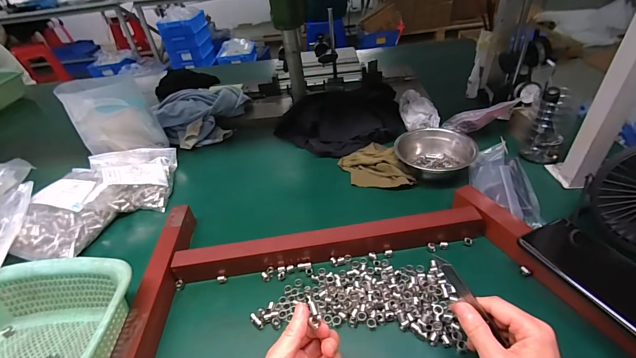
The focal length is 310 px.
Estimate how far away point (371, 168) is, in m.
0.54
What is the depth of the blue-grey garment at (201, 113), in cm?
75.3
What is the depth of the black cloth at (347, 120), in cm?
65.3
